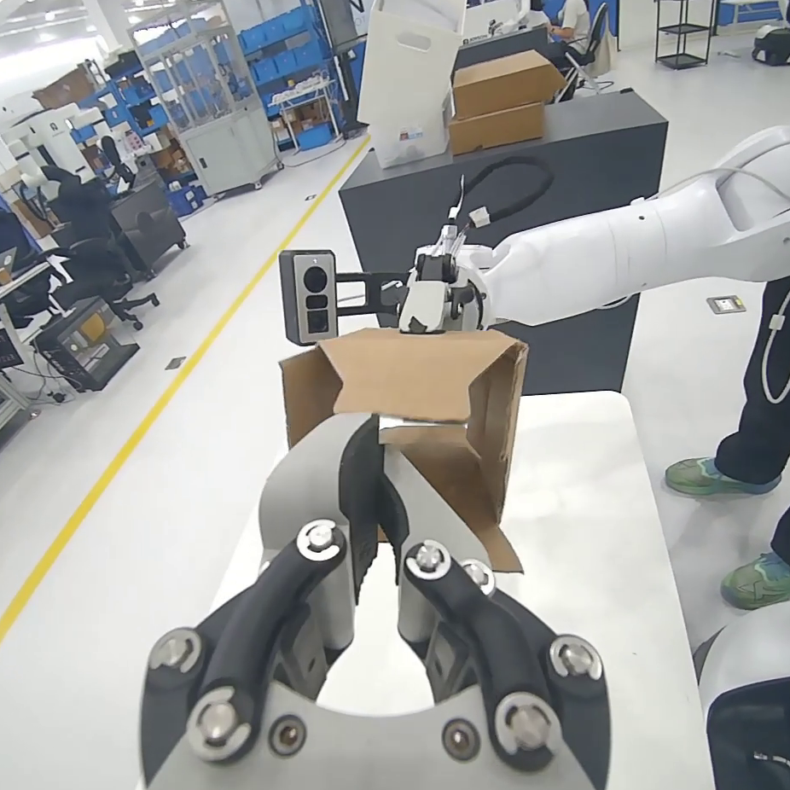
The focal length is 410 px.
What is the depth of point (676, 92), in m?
3.48
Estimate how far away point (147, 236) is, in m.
3.76
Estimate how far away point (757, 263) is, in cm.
37.8
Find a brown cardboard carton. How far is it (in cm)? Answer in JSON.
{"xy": [517, 79], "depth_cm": 82.1}
